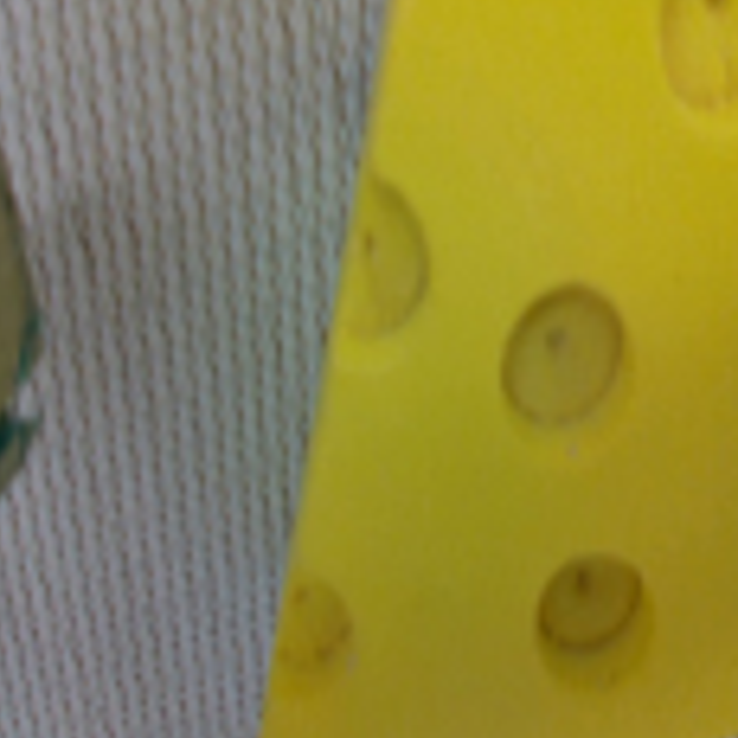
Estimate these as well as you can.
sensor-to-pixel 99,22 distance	2.8 in.
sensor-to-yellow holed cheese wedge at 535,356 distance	2.1 in.
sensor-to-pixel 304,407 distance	3.2 in.
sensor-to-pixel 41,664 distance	3.6 in.
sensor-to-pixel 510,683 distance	2.4 in.
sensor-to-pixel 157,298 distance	3.1 in.
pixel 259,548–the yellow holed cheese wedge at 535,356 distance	1.7 in.
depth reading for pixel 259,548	3.4 in.
